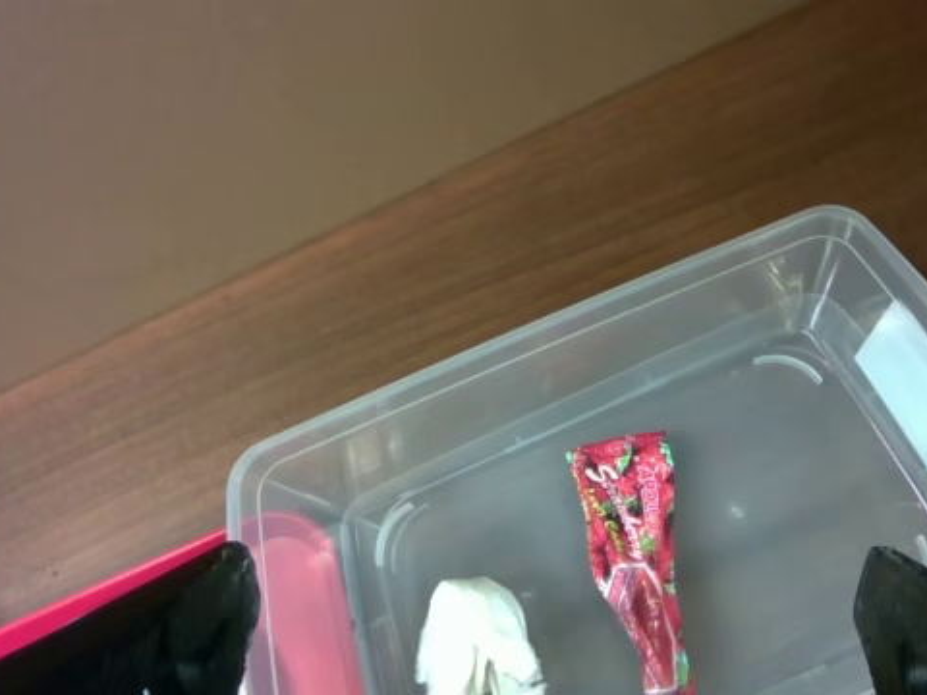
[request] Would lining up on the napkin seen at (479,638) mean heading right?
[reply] No
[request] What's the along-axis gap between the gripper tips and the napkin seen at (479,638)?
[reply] 13.6 centimetres
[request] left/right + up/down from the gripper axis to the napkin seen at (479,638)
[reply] Left by 3.7 centimetres and down by 17.4 centimetres
